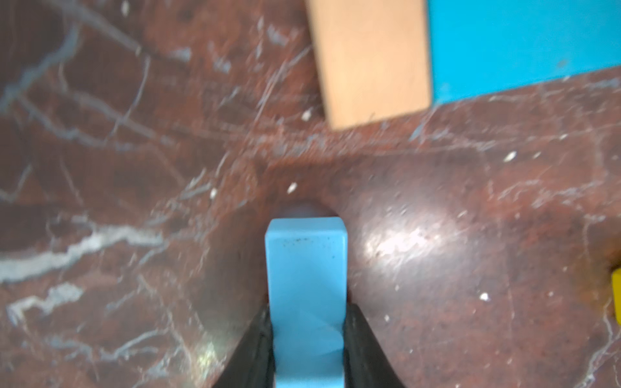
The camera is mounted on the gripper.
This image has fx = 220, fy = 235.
<question>Checking: how far is pixel (116, 87) from my camera right now?
A: 14.2 cm
B: 7.6 cm</question>
<answer>B</answer>
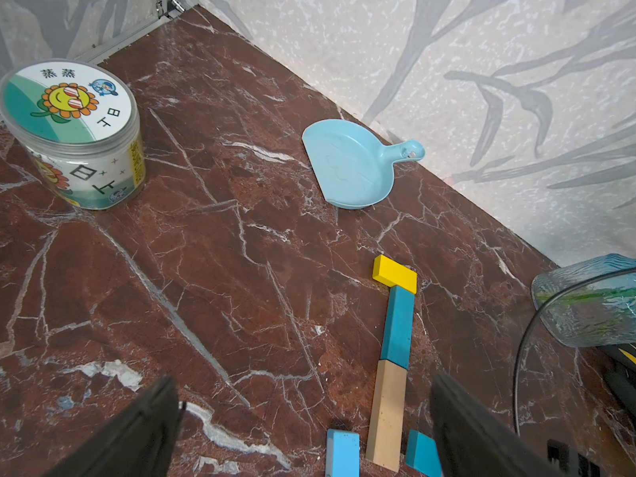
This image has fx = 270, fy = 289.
<question>Checking: how far is pixel (175, 181) from my camera right now?
A: 42.2 cm
B: 29.2 cm</question>
<answer>B</answer>
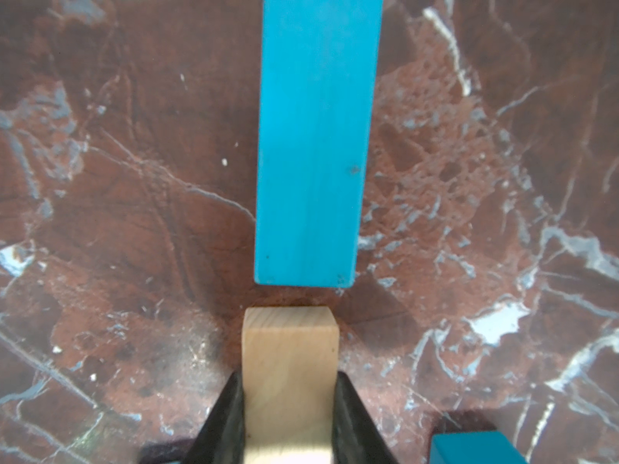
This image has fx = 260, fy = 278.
<question>Checking: how far is pixel (81, 108) from my camera right now?
A: 3.8 cm
B: 7.3 cm</question>
<answer>B</answer>
